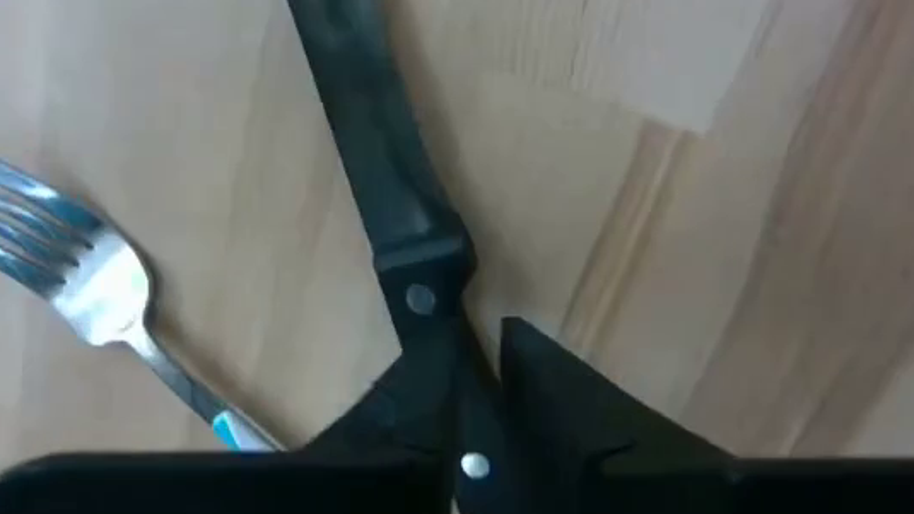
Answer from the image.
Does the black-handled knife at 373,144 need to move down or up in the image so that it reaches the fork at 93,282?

Down.

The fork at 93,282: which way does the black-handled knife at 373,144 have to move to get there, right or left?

Left.

